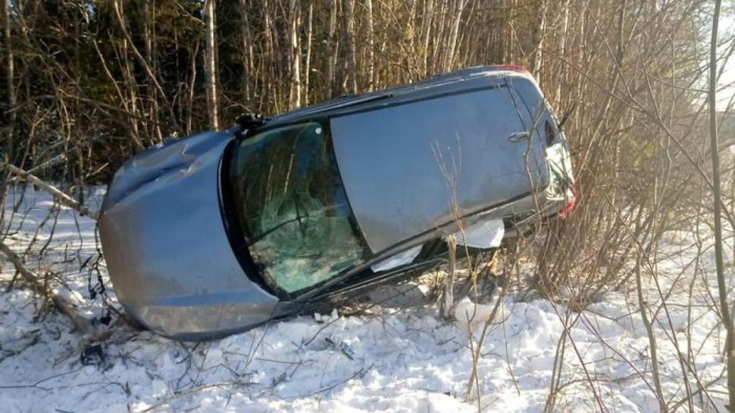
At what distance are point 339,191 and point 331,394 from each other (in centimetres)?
133

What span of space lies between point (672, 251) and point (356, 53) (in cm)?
416

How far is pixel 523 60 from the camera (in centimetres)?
710

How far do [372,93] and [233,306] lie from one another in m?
1.86

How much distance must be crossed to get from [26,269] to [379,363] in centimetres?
263

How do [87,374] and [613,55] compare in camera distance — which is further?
[87,374]

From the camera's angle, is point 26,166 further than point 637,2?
Yes

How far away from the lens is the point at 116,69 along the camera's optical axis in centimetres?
964

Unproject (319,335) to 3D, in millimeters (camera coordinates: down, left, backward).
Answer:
(900, 335, -4105)

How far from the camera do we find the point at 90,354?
3873 millimetres

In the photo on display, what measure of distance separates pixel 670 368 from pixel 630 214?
5.64 feet

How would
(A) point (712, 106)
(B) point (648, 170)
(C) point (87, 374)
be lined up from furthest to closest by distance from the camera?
(B) point (648, 170), (C) point (87, 374), (A) point (712, 106)

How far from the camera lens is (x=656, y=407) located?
10.8 feet

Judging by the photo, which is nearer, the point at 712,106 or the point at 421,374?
the point at 712,106

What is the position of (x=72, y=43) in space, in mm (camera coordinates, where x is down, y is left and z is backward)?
(-2323, 4189, -8375)

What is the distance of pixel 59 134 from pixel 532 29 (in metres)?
5.85

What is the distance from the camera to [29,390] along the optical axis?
3580 mm

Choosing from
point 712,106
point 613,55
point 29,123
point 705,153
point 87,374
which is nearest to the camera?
point 712,106

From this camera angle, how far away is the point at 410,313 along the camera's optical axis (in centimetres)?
453

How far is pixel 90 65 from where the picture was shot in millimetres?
8773

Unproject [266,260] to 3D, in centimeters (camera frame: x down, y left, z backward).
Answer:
(37, 69, -402)

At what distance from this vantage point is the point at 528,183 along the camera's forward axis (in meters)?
4.09

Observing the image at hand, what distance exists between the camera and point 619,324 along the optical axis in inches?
174
